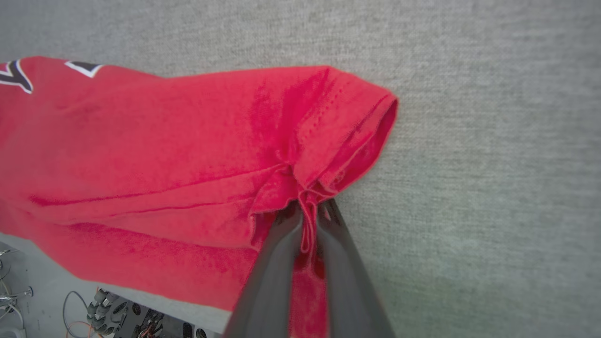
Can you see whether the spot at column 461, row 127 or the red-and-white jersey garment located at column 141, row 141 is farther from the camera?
The red-and-white jersey garment located at column 141, row 141 sits farther back.

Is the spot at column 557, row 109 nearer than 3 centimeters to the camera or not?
No

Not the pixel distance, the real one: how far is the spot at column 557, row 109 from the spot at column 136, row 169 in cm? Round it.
The distance is about 17 centimeters.

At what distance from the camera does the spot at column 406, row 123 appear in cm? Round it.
Close to 8 centimeters.

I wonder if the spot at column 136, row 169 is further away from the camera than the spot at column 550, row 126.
Yes

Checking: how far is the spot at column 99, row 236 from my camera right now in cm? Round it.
Somewhere near 13 centimeters.

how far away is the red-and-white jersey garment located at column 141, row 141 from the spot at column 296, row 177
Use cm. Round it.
Somewhere around 8 centimeters.

